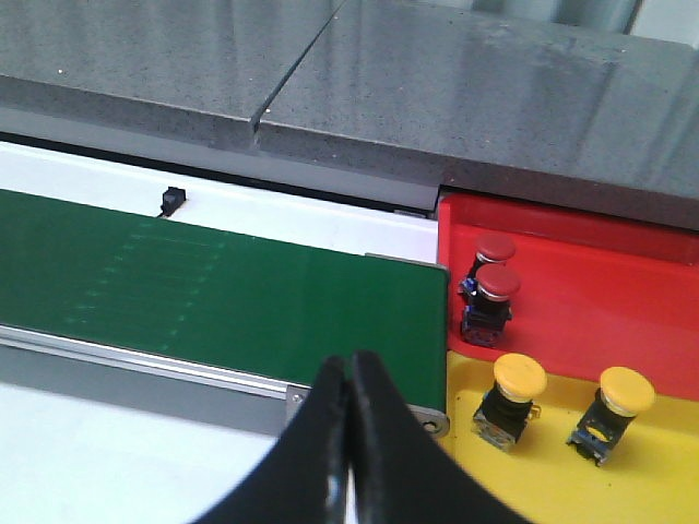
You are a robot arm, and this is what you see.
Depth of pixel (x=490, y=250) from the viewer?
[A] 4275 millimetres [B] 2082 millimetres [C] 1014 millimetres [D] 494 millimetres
[D]
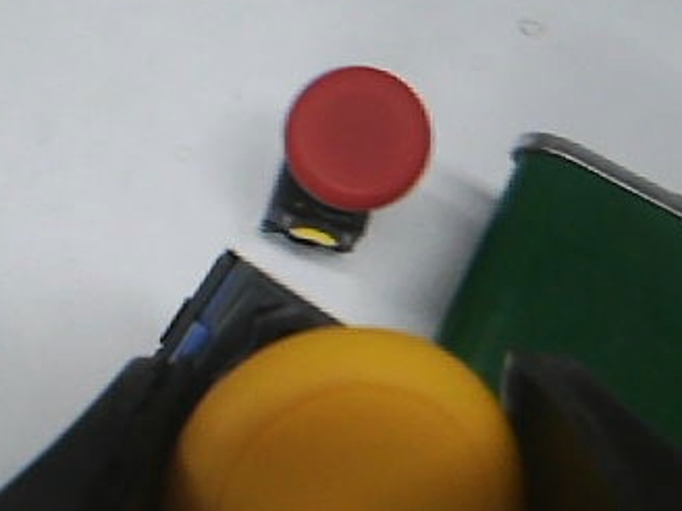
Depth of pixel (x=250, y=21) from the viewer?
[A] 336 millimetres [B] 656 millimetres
[A]
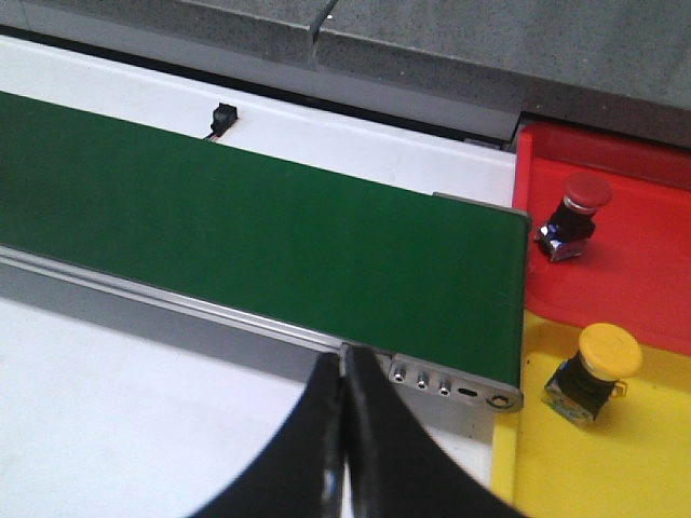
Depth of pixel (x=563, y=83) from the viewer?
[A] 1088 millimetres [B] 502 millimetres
[B]
